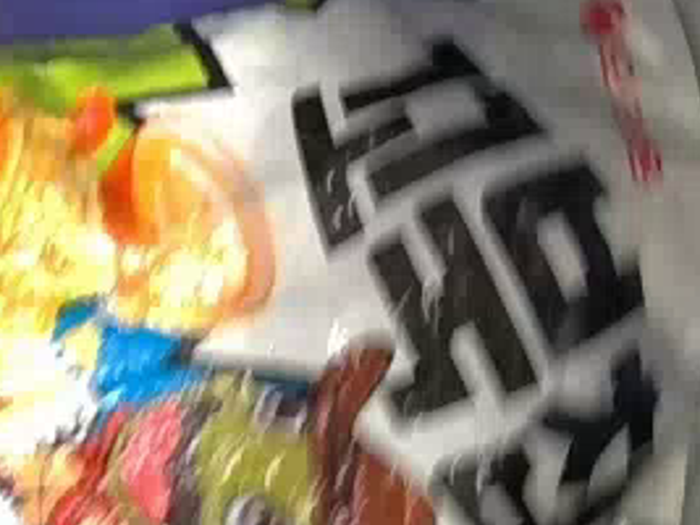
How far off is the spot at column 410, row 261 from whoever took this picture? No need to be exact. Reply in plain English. The z-distance from the camera to the spot at column 410, row 261 is 20 centimeters.
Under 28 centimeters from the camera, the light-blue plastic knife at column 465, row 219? The camera can't see the light-blue plastic knife from here.
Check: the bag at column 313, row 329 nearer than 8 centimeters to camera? No.
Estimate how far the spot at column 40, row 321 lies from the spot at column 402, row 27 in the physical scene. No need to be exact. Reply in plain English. The distance of the spot at column 402, row 27 from the spot at column 40, row 321 is about 9 centimeters.
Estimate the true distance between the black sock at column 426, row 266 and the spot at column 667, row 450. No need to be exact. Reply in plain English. There isn't a black sock in this view.
